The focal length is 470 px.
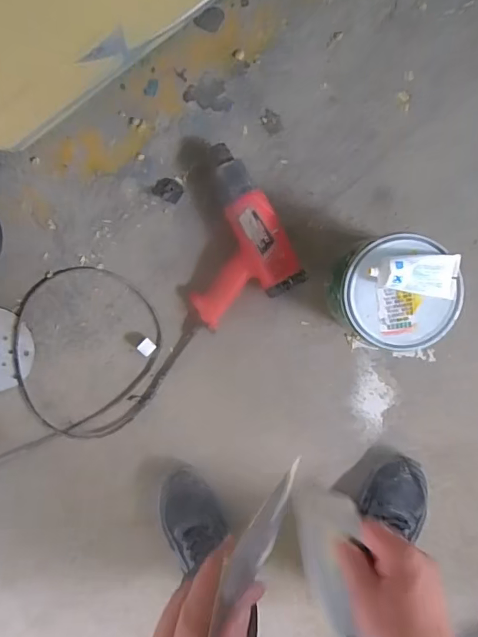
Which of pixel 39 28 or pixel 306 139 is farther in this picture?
pixel 306 139

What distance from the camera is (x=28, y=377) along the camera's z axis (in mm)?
822

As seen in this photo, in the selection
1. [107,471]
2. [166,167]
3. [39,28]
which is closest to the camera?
[39,28]

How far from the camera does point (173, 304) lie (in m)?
0.81

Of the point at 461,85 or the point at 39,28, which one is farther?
the point at 461,85

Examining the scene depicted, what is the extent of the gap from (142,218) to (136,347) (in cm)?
21.8

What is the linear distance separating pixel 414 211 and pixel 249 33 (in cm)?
39.2

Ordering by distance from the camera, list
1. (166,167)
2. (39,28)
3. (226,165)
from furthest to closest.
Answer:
(166,167) → (226,165) → (39,28)

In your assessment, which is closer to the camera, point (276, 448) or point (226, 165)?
point (226, 165)

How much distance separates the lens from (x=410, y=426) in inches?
31.99

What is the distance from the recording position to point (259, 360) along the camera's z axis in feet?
2.67

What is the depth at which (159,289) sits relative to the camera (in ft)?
2.64

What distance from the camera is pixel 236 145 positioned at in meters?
0.77

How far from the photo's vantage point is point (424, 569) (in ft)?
1.19

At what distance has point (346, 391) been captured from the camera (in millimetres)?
809

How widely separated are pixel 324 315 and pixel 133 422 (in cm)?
38.6

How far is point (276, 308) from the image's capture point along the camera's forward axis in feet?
2.61

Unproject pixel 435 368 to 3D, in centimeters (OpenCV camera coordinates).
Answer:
(33.8, 8.7, 80.7)

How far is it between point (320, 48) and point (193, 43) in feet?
0.67

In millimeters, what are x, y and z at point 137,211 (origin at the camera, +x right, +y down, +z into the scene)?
(-173, -182, 796)

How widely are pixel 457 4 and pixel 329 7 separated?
200mm

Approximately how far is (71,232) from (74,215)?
28mm

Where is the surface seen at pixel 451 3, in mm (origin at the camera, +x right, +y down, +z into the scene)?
(335, -498, 740)
